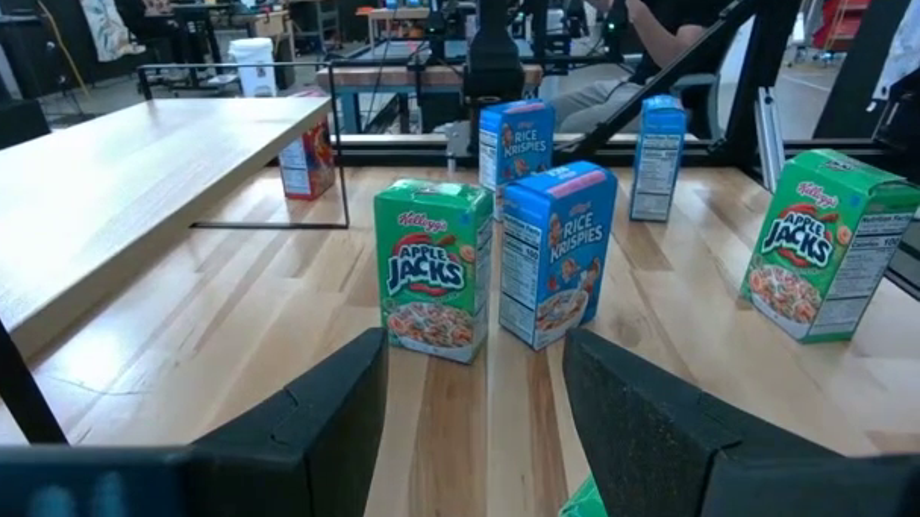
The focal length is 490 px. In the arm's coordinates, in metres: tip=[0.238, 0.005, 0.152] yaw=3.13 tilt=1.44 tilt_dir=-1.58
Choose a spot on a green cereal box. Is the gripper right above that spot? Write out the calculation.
Green cereal box: at (844, 203)
Where the gripper would land: below the picture
Offset right in the picture ≈ 0.258 m
Offset up in the picture ≈ 0.218 m
Picture right, in the arm's axes = (cos(yaw), sin(yaw)) = (cos(3.13), sin(3.13)) = (-1.000, 0.012)
Picture up, in the arm's axes = (-sin(yaw), cos(yaw)) = (-0.012, -1.000)
Move = offset right × picture right + offset up × picture up = 0.258 × (-1.000, 0.012) + 0.218 × (-0.012, -1.000) = (-0.261, -0.215) m
New position = tip + move = (0.238, 0.005) + (-0.261, -0.215) = (-0.023, -0.210) m
Distance to move = √((-0.261)² + (-0.215)²) = 0.338 m
Lined up (within 0.02 m)? 0.338 ≥ 0.02, so no
